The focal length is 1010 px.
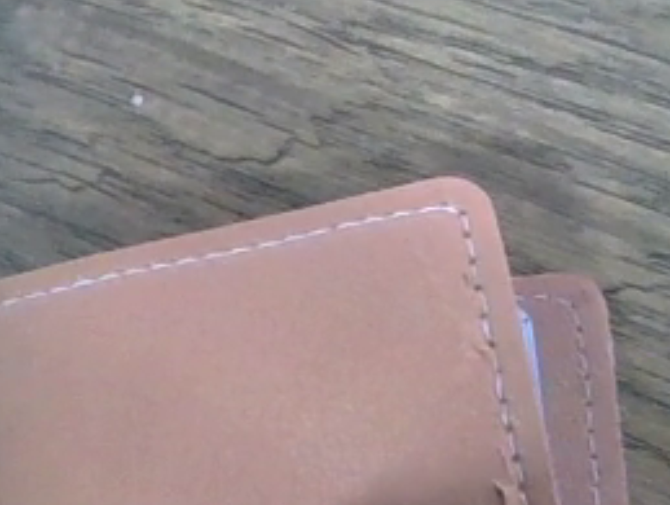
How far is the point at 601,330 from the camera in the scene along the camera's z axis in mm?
117

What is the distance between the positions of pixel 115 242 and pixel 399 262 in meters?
0.045

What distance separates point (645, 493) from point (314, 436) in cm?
3.9

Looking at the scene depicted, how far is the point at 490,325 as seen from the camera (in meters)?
0.105

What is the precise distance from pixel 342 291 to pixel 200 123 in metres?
0.040

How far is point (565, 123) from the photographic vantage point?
0.126 metres

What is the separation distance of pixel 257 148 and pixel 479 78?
30 millimetres

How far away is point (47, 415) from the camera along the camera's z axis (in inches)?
4.47

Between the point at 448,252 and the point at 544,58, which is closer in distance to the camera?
the point at 448,252

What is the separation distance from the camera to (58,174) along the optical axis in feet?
0.454

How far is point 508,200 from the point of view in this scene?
0.410 feet

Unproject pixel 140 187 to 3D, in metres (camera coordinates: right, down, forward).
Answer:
(-0.026, -0.009, 0.135)

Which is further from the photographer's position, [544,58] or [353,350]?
[544,58]

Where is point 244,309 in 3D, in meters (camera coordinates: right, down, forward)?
(-0.010, 0.006, 0.110)

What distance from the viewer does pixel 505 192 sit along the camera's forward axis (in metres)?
0.125

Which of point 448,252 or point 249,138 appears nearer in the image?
point 448,252

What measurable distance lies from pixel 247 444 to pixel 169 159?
0.045 meters

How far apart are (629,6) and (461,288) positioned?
1.80 inches

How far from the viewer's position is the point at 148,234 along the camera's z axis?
0.439ft

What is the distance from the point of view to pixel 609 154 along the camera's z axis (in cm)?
12.4

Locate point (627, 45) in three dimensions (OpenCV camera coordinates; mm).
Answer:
(35, -25, 126)
